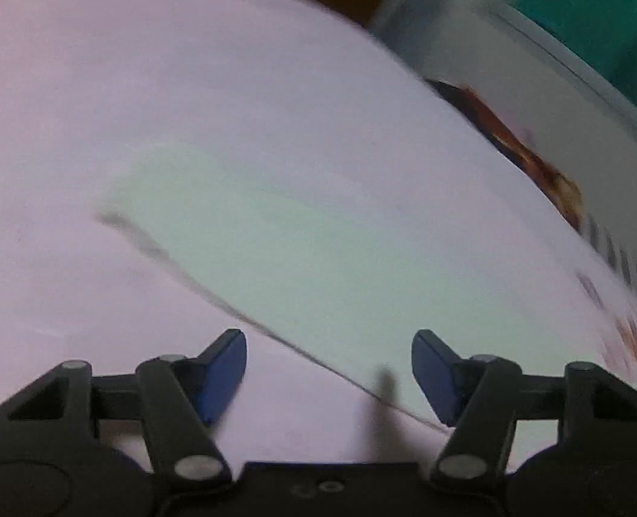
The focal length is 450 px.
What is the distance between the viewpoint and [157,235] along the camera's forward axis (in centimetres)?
19.2

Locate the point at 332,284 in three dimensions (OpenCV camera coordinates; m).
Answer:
(0.007, 0.013, 0.226)

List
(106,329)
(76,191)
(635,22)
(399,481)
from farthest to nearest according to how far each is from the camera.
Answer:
1. (635,22)
2. (76,191)
3. (106,329)
4. (399,481)

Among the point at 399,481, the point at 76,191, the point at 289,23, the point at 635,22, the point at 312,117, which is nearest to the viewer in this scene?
the point at 399,481

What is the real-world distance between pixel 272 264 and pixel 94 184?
95 mm

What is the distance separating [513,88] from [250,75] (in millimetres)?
1703

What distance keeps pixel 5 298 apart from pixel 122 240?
6.0 cm

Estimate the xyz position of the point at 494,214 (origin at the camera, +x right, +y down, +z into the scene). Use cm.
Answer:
(15.7, -3.8, 37.5)

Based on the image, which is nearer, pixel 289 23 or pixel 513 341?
pixel 513 341

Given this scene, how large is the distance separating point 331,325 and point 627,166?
1.89 m

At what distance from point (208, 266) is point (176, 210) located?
0.110 feet

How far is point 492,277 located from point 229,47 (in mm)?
279

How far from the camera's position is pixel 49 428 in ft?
0.21

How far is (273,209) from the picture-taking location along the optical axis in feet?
0.79

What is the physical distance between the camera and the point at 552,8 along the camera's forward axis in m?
1.49

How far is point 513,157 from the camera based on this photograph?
3.460 ft

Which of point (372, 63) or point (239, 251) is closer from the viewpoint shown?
point (239, 251)

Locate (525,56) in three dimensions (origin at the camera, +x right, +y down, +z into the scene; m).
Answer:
(0.866, -0.839, 1.592)

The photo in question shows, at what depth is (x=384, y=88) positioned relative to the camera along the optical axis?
1.460 ft

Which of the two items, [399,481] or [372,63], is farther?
[372,63]

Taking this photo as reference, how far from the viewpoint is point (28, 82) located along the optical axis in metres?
0.20

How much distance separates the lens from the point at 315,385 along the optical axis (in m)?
0.18

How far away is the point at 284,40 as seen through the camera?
15.88 inches
